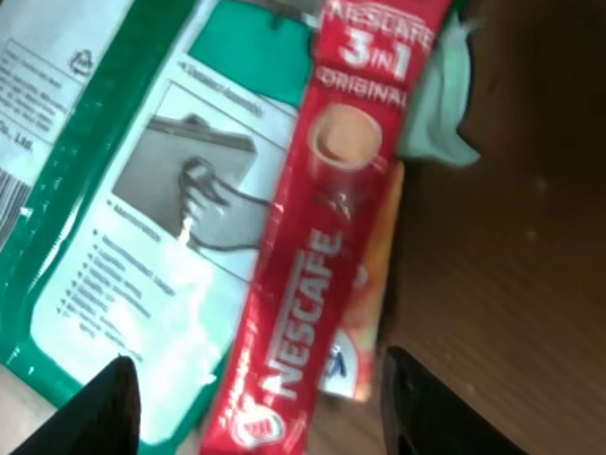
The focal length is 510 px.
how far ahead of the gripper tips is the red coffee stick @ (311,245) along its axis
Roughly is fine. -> Around 0.05 meters forward.
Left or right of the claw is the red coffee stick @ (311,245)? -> For the red coffee stick @ (311,245), it's right.
